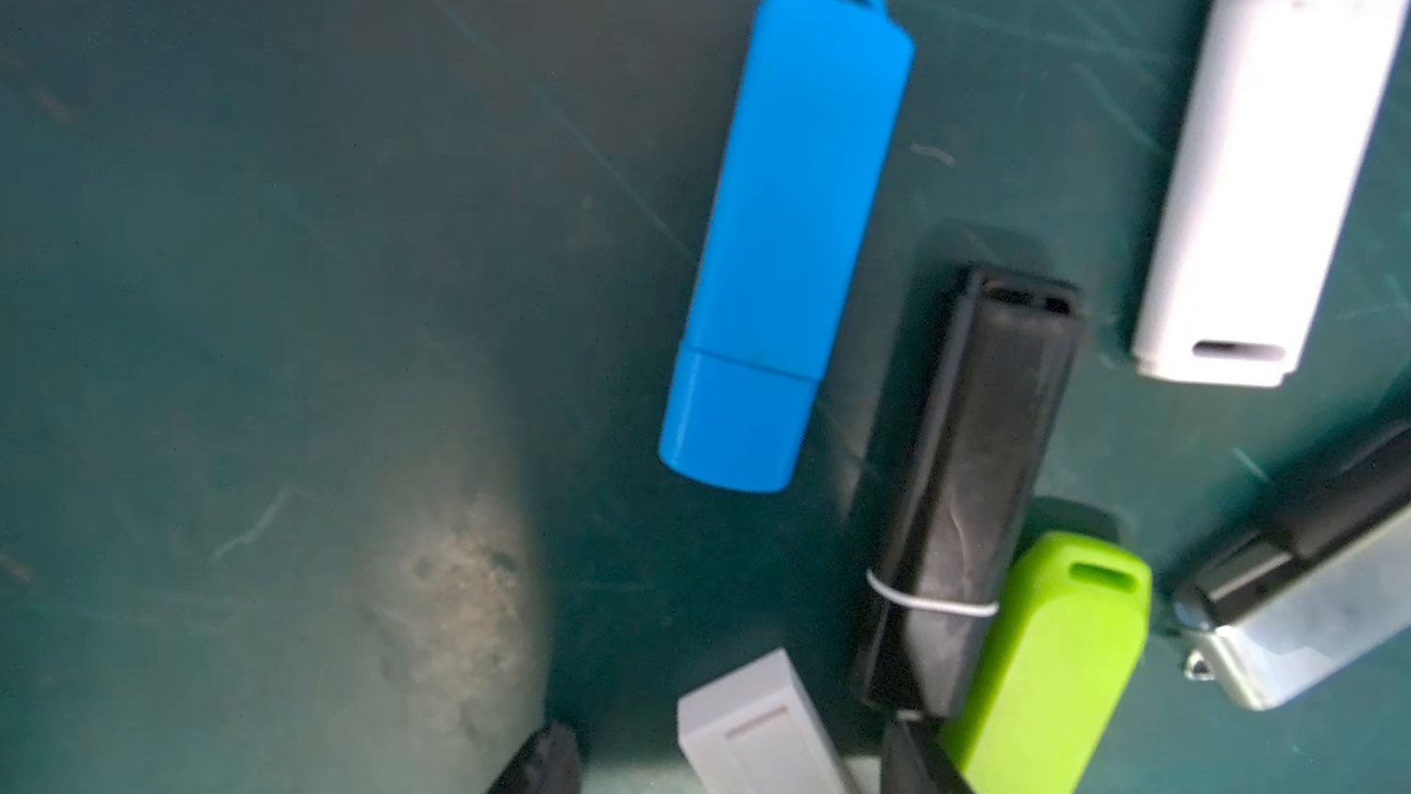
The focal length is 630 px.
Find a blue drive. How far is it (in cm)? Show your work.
Pixel: (831, 53)
Edges: (713, 209), (860, 244)
Apparent size = sqrt((860 - 713)^2 + (244 - 209)^2) = 151 px
Physical size: about 1.7 cm
Distance = focal length * physical size / apparent size = 630 * 1.7 / 151 = 7.1 cm
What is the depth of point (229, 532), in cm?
8.4
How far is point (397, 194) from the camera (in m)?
0.074
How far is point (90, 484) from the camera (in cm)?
8.1
